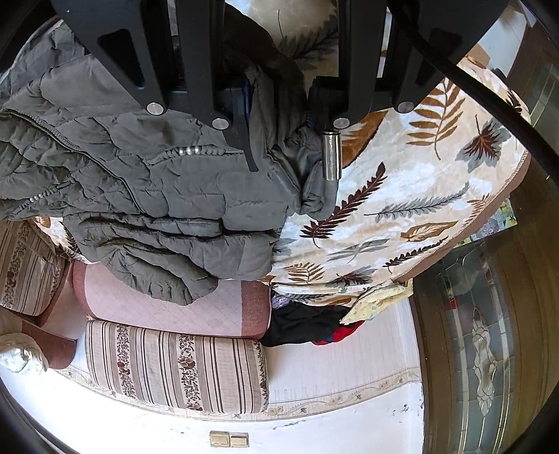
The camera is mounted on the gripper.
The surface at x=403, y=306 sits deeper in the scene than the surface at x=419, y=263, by 44.8 cm.
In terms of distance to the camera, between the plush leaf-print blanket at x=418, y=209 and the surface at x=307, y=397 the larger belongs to the surface at x=307, y=397.
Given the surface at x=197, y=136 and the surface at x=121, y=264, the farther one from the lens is the surface at x=121, y=264.
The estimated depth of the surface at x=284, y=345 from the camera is 87.8 cm.
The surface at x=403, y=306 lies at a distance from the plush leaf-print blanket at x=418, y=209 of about 98.4 cm.
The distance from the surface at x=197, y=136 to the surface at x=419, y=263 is 74.3 cm.
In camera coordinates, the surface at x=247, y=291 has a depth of 69.4 cm.
